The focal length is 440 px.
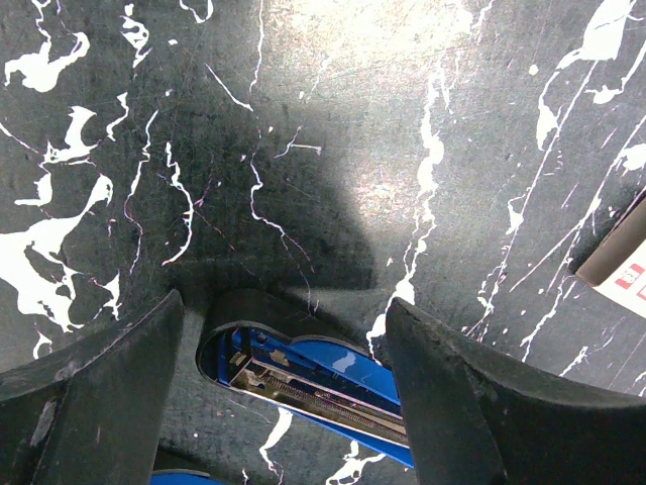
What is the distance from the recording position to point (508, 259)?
16.9cm

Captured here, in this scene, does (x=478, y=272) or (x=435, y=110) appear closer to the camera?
(x=435, y=110)

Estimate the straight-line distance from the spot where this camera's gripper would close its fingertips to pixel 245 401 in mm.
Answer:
56

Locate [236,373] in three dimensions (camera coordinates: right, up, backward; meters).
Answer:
(-0.025, -0.038, -0.126)

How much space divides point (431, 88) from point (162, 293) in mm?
107

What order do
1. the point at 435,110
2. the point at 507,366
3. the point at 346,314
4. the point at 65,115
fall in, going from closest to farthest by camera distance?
the point at 507,366 < the point at 65,115 < the point at 435,110 < the point at 346,314

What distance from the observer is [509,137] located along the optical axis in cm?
14.5

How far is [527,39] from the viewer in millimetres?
131

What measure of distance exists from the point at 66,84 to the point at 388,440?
0.500 ft

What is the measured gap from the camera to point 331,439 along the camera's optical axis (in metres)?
0.198

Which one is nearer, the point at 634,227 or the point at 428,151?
the point at 428,151

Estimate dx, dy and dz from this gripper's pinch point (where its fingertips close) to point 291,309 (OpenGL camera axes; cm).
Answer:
(0.3, -0.4, -0.4)

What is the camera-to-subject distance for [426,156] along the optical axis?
141 millimetres

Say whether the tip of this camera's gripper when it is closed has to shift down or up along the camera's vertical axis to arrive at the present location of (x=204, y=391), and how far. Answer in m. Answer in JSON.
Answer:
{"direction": "down", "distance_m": 0.040}

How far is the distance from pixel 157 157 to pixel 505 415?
10.6 centimetres

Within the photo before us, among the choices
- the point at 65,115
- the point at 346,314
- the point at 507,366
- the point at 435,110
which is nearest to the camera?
the point at 507,366

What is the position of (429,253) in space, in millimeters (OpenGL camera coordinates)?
(38, -4, -160)

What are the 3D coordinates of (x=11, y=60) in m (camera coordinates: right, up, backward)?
(-0.078, 0.046, -0.102)

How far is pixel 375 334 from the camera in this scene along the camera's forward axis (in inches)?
6.82

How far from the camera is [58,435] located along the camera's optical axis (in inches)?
2.61

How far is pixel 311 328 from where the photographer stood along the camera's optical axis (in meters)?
0.148

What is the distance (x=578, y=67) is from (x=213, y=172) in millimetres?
115

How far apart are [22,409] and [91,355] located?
0.095 feet

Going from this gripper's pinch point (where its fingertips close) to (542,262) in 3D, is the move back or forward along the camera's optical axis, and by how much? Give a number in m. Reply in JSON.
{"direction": "forward", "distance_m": 0.025}

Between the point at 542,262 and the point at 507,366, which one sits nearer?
the point at 507,366

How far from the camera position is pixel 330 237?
148 mm

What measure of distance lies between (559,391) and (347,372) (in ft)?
0.260
